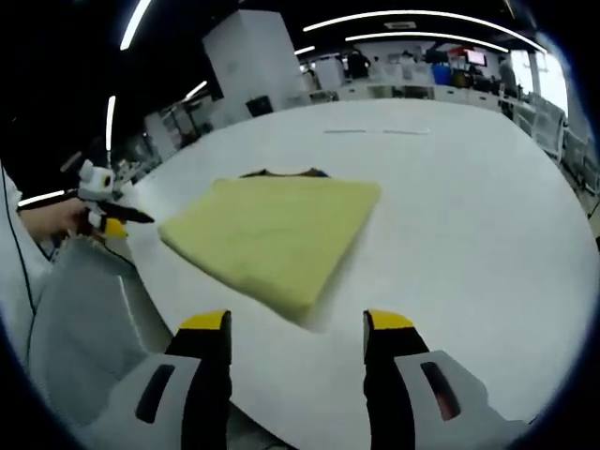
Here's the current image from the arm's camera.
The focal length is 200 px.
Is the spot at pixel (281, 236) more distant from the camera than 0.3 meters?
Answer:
no
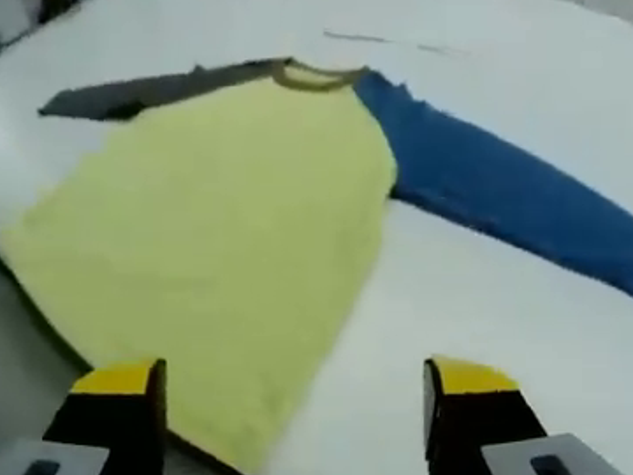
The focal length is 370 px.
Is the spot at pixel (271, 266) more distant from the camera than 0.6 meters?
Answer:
no
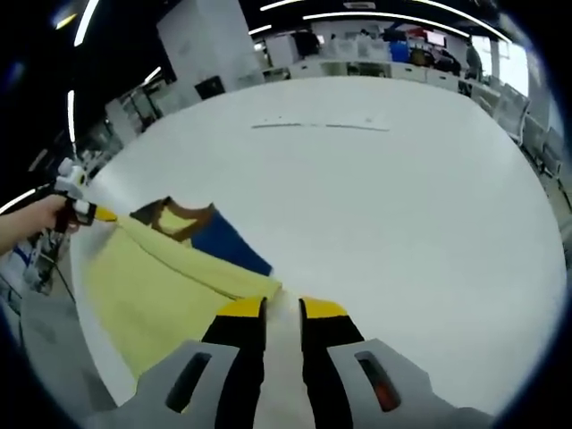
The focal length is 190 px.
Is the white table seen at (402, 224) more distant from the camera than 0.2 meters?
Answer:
no
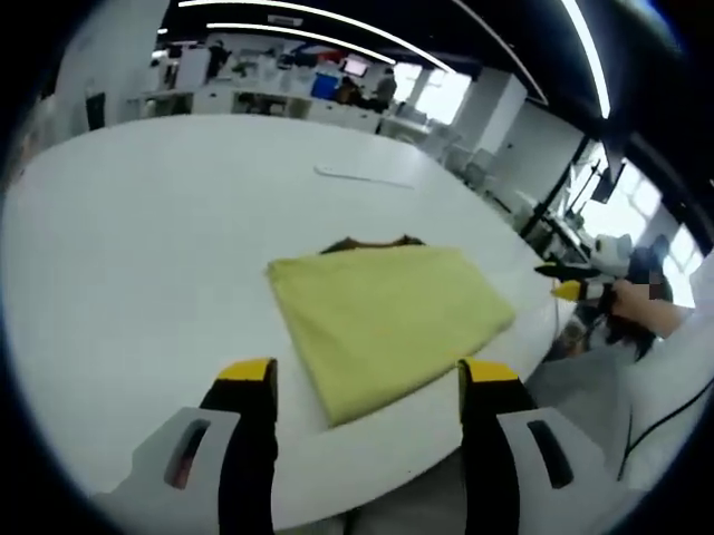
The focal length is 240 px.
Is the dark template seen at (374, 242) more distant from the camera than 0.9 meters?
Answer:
no
